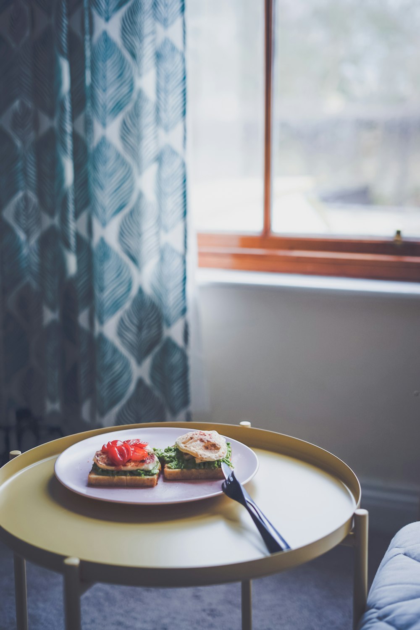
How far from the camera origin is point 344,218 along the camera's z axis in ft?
6.79

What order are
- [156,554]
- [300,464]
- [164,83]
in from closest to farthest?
[156,554] → [300,464] → [164,83]

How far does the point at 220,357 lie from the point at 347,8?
116 cm

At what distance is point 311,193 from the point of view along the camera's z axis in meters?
2.09

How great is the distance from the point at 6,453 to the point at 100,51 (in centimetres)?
138

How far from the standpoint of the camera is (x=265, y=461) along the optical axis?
4.09 ft

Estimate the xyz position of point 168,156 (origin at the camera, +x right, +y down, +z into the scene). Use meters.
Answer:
(-0.13, -0.49, 1.95)

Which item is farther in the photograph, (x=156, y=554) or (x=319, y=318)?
(x=319, y=318)

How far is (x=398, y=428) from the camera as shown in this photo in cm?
195

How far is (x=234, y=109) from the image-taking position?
2.12 meters

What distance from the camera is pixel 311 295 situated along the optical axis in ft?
6.52

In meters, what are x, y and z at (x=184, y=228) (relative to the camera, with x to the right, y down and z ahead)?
(-0.08, -0.27, 1.98)

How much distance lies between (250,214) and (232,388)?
23.5 inches

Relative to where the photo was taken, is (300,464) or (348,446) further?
(348,446)

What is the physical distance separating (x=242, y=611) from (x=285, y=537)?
1.50 feet

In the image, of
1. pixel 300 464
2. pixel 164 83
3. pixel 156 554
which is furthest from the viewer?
pixel 164 83

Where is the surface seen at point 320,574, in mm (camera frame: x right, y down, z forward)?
(309, 729, 1782)

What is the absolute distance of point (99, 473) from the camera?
1087 millimetres

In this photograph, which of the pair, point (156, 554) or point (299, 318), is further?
point (299, 318)

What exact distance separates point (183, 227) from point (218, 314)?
1.08ft

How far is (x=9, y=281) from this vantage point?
218 centimetres

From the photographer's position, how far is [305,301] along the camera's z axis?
78.8 inches

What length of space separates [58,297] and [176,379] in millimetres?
485
